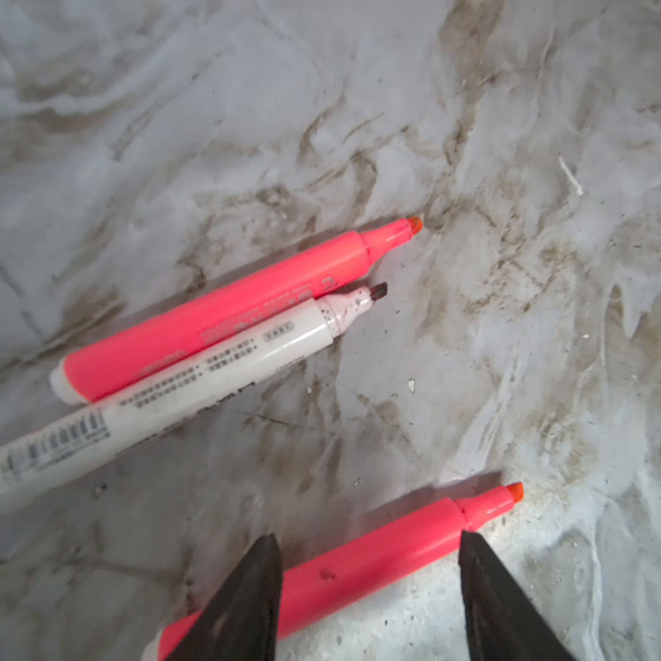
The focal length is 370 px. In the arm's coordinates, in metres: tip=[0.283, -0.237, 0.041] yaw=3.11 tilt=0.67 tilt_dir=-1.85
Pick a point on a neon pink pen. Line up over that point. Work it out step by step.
Neon pink pen: at (366, 563)
Going straight down, the gripper lands at: (356, 537)
Gap right in the picture ~ 0.002 m
Gap up in the picture ~ -0.006 m
Picture right, in the arm's axes = (cos(yaw), sin(yaw)) = (cos(3.11), sin(3.11)) = (-1.000, 0.032)
Picture up, in the arm's axes = (-sin(yaw), cos(yaw)) = (-0.032, -1.000)
Move = gap right * picture right + gap up * picture up = 0.002 * (-1.000, 0.032) + (-0.006) * (-0.032, -1.000) = (-0.002, 0.006) m
New position = tip + move = (0.283, -0.237) + (-0.002, 0.006) = (0.281, -0.231) m
Distance to move = sqrt((-0.002)**2 + 0.006**2) = 0.006 m
Lined up already (within 0.02 m)? 0.006 < 0.02, so yes
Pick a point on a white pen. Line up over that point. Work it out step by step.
White pen: at (149, 401)
Going straight down, the gripper lands at: (356, 537)
Gap right in the picture ~ -0.059 m
Gap up in the picture ~ 0.038 m
Picture right, in the arm's axes = (cos(yaw), sin(yaw)) = (cos(3.11), sin(3.11)) = (-1.000, 0.032)
Picture up, in the arm's axes = (-sin(yaw), cos(yaw)) = (-0.032, -1.000)
Move = gap right * picture right + gap up * picture up = -0.059 * (-1.000, 0.032) + 0.038 * (-0.032, -1.000) = (0.058, -0.040) m
New position = tip + move = (0.283, -0.237) + (0.058, -0.040) = (0.341, -0.277) m
Distance to move = sqrt(0.058**2 + (-0.040)**2) = 0.070 m
Lined up already (within 0.02 m)? 0.070 >= 0.02, so no
